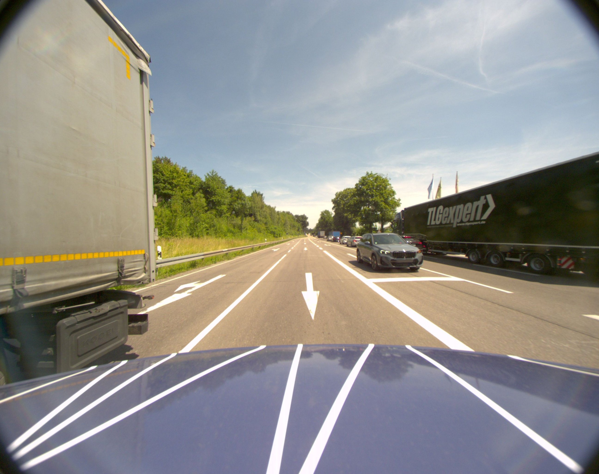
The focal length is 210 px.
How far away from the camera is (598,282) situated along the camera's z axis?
6926 millimetres

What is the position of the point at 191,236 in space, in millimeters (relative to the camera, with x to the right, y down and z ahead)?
(-17161, -464, 32981)

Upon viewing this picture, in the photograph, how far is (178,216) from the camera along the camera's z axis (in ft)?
105

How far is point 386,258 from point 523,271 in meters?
6.19

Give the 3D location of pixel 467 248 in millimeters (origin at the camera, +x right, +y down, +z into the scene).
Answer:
(9153, 498, 11550)

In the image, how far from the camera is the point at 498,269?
983 cm

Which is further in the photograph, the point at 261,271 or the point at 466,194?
the point at 466,194

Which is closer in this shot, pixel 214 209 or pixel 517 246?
pixel 517 246

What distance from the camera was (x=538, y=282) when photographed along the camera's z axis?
281 inches

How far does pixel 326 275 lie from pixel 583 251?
824cm

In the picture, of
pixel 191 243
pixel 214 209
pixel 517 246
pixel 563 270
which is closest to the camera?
pixel 563 270

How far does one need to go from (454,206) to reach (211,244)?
21660 mm

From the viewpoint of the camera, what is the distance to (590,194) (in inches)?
259

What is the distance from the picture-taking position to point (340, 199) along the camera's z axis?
240 feet

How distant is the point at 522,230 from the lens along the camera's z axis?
8.67 m

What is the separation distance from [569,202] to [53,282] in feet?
40.2

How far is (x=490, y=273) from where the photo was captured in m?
8.72

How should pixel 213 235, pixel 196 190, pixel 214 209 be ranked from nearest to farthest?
pixel 213 235 < pixel 214 209 < pixel 196 190

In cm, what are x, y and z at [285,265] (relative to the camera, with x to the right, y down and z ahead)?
(-89, 153, 1218)

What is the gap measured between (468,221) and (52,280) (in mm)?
14920

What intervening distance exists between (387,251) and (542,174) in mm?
6266

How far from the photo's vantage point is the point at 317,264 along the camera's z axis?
1243 centimetres

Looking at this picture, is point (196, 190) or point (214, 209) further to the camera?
point (196, 190)
